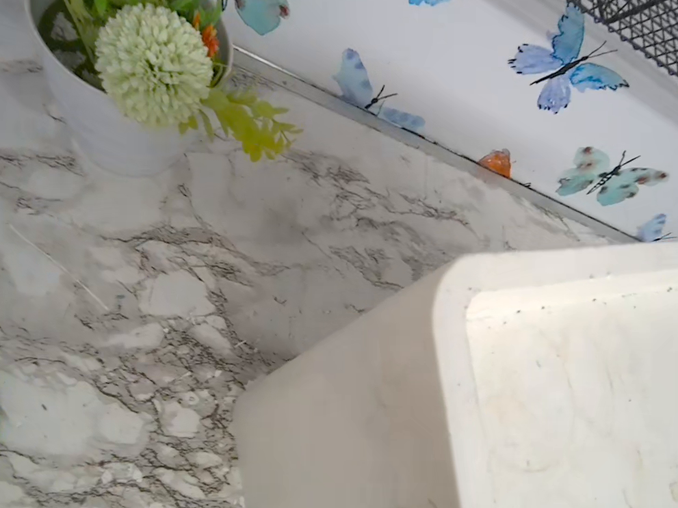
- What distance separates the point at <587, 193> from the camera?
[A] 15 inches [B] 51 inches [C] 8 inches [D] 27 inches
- D
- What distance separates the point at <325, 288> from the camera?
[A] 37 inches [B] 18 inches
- B
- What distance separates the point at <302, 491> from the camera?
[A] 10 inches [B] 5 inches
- A
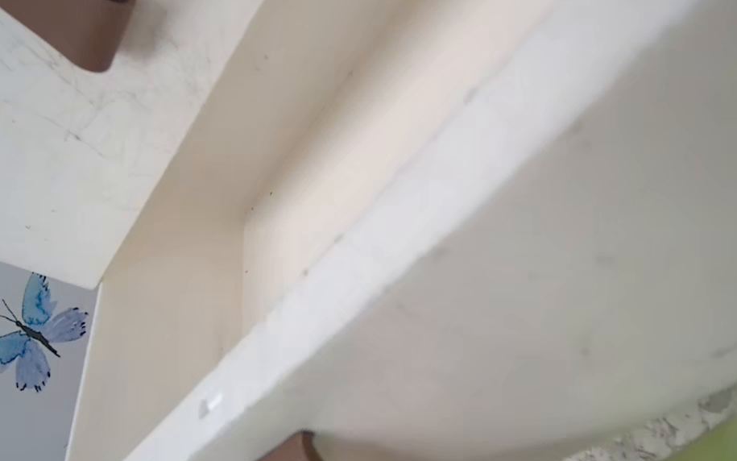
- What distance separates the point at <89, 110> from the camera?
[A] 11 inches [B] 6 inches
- B
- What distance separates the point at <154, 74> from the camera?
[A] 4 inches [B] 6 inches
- B
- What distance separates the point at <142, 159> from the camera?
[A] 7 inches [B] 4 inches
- A
